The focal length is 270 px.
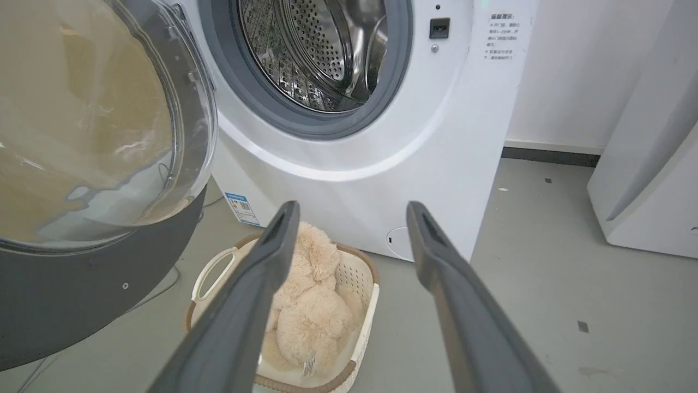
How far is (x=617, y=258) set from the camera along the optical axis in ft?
1.85

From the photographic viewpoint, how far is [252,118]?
0.51 m

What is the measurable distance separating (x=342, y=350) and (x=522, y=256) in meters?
0.46

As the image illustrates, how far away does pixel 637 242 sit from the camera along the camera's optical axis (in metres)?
0.55

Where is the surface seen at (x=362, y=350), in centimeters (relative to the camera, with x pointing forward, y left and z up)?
(36.1, -2.0, -21.5)

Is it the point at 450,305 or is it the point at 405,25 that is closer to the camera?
the point at 450,305

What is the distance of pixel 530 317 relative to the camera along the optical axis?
1.645ft

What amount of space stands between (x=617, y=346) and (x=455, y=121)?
499 millimetres

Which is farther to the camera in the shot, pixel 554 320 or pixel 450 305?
pixel 554 320

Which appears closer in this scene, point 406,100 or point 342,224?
point 406,100

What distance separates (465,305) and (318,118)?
17.83 inches

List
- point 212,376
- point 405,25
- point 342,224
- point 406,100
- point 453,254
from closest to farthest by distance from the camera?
point 212,376, point 453,254, point 405,25, point 406,100, point 342,224

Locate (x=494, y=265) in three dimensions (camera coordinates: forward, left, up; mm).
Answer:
(595, -331, -162)

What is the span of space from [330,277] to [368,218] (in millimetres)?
138

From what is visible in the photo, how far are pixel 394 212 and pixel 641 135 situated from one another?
1.670 ft

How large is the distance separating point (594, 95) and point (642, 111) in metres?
0.21

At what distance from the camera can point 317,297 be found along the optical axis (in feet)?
1.50

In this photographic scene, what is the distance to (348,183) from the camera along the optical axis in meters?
0.50

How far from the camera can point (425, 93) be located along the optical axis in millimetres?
368

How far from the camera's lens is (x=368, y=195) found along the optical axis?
0.50 metres

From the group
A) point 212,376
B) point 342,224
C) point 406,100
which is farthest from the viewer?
point 342,224

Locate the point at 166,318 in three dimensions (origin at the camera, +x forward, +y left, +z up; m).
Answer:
(0.593, 0.410, -0.286)

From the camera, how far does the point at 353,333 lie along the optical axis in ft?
1.38
